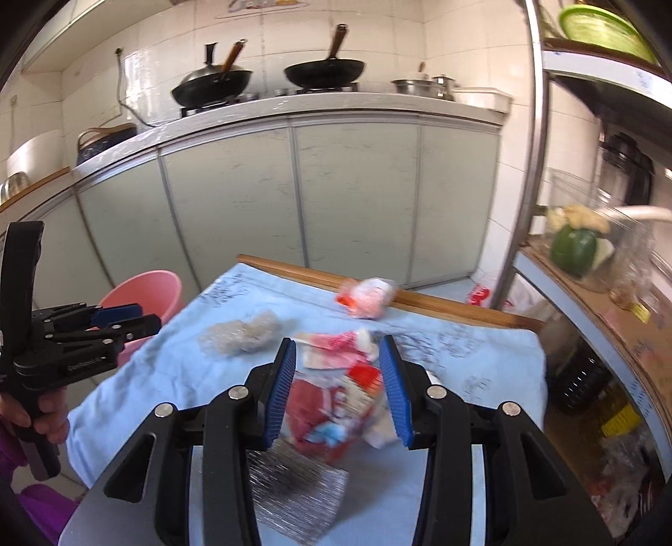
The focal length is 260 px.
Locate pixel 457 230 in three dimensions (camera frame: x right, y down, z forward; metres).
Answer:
(0.491, -0.190, 0.957)

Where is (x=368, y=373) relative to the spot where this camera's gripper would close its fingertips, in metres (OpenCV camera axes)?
(0.031, 0.060, 0.117)

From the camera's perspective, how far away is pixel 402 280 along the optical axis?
3.405 feet

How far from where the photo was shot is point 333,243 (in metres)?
0.87

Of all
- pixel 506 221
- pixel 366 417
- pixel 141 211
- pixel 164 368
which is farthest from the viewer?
pixel 506 221

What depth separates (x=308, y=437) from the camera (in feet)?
0.54

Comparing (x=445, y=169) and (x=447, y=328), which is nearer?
(x=447, y=328)

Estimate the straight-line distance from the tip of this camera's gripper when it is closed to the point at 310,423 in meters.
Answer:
0.08

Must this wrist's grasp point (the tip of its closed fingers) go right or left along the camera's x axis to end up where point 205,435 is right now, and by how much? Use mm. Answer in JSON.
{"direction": "left", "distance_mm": 38}

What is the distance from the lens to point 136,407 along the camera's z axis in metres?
0.22

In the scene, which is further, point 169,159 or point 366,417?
point 169,159

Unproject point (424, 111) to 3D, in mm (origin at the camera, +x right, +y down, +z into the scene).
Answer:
(276, -520, 654)

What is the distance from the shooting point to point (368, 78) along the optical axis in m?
1.01

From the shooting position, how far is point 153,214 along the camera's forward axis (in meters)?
0.65

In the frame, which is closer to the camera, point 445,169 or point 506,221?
point 445,169

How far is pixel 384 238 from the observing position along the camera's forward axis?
2.959ft

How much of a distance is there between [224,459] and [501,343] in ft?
1.05

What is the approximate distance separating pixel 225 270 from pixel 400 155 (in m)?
0.69

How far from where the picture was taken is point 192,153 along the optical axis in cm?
59.1

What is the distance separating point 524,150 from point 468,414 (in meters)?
1.00

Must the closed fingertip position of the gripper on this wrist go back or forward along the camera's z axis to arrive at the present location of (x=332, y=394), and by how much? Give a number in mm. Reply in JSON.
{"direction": "forward", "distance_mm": 60}

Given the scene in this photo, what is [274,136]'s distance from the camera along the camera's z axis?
62.9 cm

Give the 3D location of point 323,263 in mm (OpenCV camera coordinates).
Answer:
(-47, -48, 903)

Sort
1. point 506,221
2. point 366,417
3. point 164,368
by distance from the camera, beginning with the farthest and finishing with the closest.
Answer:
point 506,221, point 164,368, point 366,417

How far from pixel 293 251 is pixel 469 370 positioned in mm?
694

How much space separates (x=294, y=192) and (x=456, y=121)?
60.4 centimetres

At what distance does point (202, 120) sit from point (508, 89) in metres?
1.04
